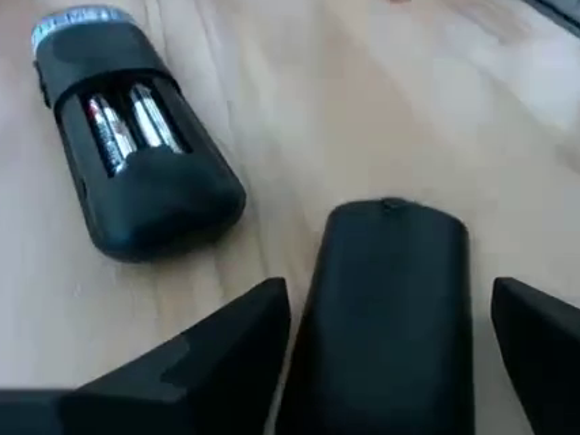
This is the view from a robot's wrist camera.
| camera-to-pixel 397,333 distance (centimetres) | 9.3 |
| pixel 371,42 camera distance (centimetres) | 20.0 |
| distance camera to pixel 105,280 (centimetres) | 12.0 |
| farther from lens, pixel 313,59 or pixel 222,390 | pixel 313,59 |
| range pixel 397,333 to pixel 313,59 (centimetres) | 13.7 |
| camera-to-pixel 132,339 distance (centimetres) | 10.8 |
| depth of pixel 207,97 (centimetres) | 17.4 |
